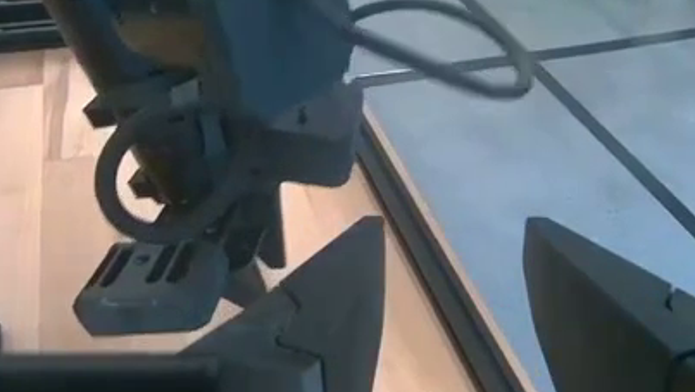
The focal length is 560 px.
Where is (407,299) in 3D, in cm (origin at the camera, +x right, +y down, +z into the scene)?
(4.3, 7.1, 39.1)

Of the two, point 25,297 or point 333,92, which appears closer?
point 333,92

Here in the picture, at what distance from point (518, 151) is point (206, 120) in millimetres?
1665

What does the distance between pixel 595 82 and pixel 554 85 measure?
0.18 meters

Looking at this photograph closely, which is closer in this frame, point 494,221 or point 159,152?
point 159,152

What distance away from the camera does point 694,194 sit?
1719 millimetres

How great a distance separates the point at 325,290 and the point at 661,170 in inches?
79.08

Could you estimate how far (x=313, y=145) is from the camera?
260 millimetres

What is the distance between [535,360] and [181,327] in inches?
47.86

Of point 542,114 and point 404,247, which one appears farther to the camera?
point 542,114

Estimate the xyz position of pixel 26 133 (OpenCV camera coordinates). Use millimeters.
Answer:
(-261, -52, 477)

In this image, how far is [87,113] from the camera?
263 millimetres

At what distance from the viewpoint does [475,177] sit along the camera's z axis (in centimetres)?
169.6

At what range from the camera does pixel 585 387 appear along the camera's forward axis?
7.9cm

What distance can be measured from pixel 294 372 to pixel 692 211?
193.5 cm

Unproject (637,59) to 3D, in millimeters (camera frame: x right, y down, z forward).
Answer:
(1236, -579, 2251)

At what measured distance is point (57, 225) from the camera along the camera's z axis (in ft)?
1.37

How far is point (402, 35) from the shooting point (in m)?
2.22

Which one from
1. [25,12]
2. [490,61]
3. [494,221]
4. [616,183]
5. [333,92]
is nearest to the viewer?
[333,92]

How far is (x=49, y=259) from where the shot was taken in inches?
15.63

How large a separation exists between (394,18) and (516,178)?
3.195 ft

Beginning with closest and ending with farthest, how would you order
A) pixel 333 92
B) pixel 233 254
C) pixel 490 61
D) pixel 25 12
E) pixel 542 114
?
1. pixel 333 92
2. pixel 233 254
3. pixel 25 12
4. pixel 542 114
5. pixel 490 61

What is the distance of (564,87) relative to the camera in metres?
2.07
